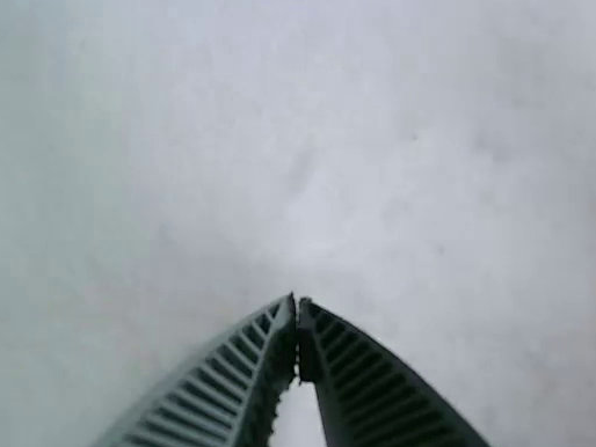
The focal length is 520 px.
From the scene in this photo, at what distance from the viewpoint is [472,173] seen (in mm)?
138

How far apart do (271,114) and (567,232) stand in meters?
0.085

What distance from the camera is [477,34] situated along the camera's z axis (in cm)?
14.0

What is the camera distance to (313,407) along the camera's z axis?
0.447 ft

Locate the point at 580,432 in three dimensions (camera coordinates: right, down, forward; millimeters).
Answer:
(72, 54, 131)

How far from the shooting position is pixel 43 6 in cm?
15.0

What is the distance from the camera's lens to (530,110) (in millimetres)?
138

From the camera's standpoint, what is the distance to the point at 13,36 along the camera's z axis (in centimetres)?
15.0

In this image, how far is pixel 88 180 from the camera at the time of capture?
145 millimetres

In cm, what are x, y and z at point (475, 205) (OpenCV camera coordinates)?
(4.7, -0.5, 13.7)

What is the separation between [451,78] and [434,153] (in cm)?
2.1

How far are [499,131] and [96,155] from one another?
0.109 m

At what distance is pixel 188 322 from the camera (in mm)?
140

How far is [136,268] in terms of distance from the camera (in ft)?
0.468

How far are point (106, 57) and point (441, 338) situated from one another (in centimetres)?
11.8

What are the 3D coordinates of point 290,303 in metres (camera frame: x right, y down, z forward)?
(-0.002, 0.021, 0.134)

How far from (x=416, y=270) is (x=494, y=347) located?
2.8cm
